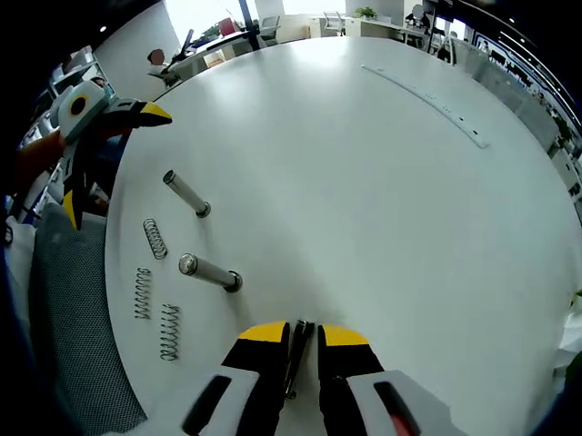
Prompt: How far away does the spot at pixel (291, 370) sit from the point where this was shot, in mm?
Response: 108 mm.

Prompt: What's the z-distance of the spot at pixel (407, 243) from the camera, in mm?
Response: Roughly 136 mm from the viewpoint.

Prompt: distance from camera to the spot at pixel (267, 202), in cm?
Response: Maybe 17 cm.

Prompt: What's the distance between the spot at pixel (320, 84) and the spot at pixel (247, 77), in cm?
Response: The distance is about 18 cm.

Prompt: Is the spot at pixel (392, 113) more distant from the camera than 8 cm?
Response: Yes

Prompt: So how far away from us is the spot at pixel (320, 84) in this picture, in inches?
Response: Estimated at 10 in.

